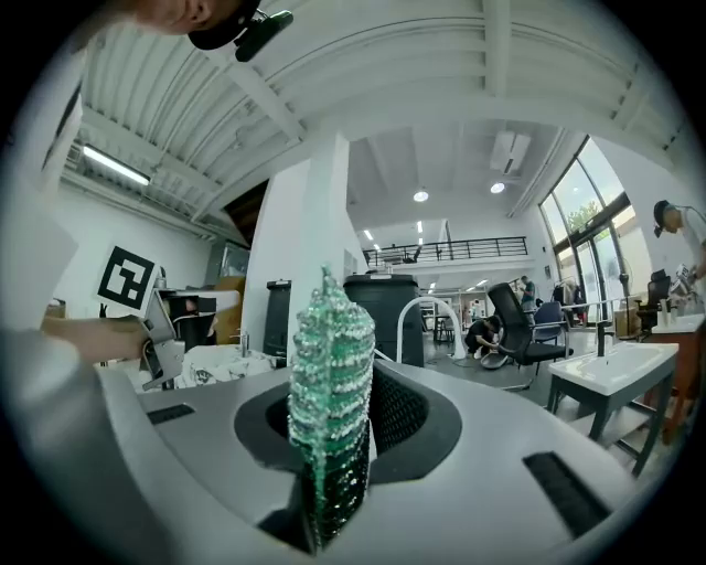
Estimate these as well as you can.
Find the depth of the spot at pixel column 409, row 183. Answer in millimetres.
4715mm or so.
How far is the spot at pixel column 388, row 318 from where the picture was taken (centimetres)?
That's 101.8cm.
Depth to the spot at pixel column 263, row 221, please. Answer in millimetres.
About 1634mm from the camera.
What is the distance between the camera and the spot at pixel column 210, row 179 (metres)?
That's 1.803m.
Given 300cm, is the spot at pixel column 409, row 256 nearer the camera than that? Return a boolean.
False
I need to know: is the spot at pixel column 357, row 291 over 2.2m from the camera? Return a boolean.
False
